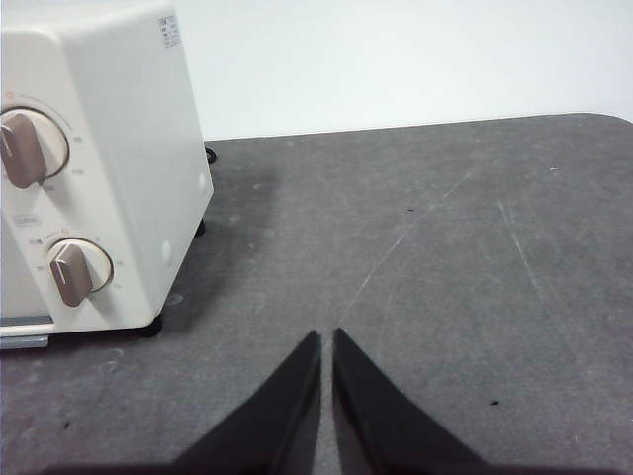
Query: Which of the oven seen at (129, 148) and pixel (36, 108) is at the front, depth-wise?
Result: pixel (36, 108)
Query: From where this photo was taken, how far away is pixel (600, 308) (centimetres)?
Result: 31.5
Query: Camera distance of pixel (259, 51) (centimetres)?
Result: 63.2
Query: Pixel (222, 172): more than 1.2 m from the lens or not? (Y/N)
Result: N
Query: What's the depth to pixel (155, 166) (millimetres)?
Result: 300
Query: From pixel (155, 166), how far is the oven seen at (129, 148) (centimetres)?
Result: 4.0
